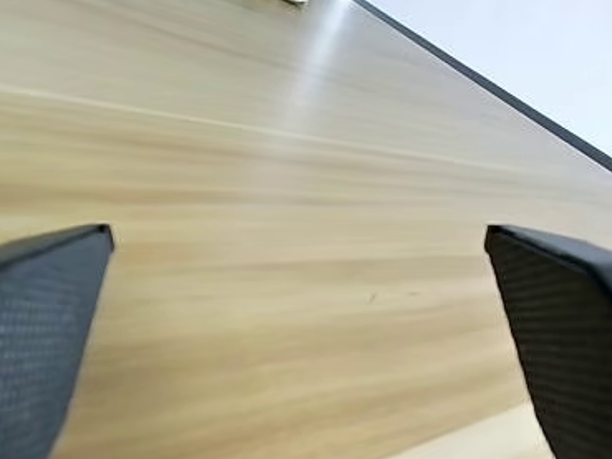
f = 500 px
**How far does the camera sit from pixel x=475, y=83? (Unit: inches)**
Depth: 28.0 inches.

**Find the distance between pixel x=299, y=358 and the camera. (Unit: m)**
Somewhere near 0.150 meters.

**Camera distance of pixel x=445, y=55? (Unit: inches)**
It's about 29.7 inches away.

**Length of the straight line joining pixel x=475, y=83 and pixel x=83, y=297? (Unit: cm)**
Close to 71.3 centimeters.

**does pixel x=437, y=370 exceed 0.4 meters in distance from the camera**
no

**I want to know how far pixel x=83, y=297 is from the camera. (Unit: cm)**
About 8.7 centimeters.

